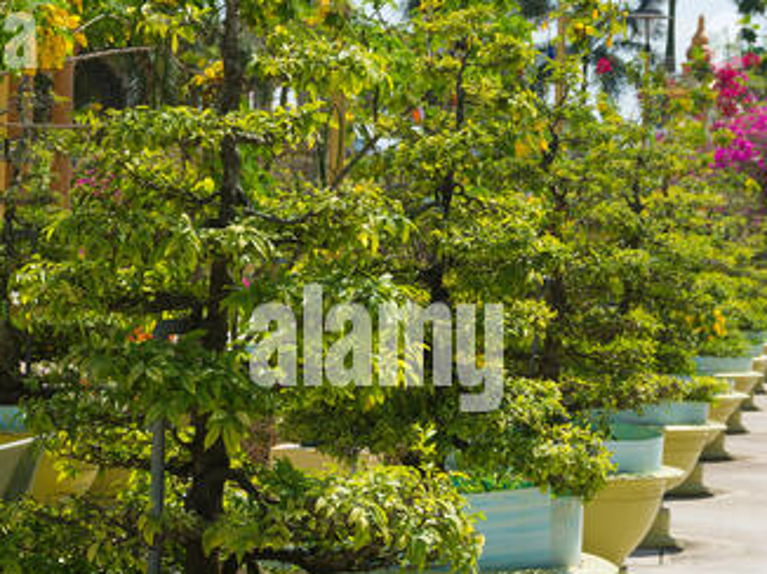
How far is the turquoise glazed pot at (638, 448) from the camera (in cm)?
790.2
